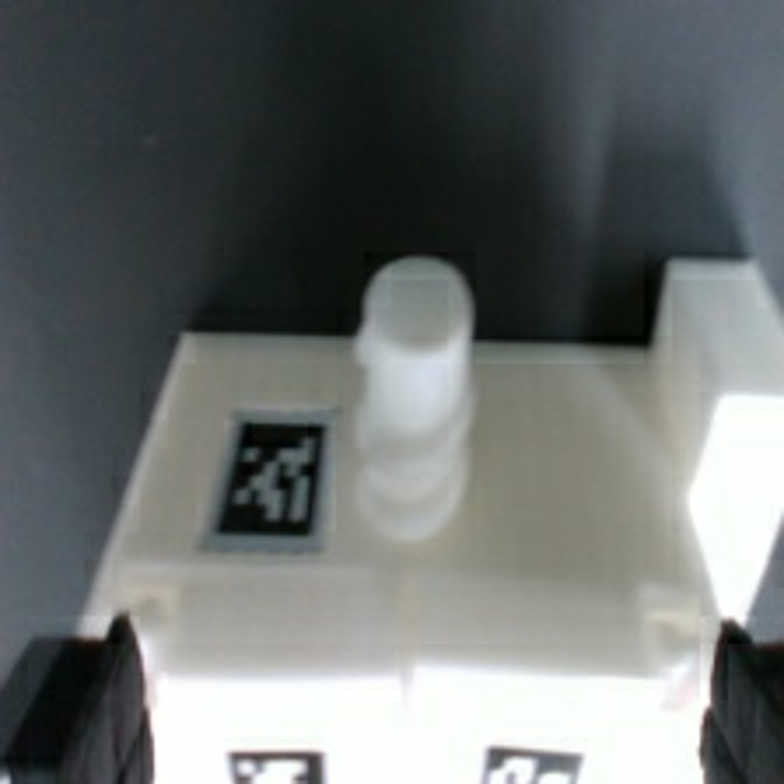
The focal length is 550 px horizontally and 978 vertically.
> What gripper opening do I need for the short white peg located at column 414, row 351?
21 millimeters
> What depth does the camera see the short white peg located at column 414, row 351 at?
99 millimeters
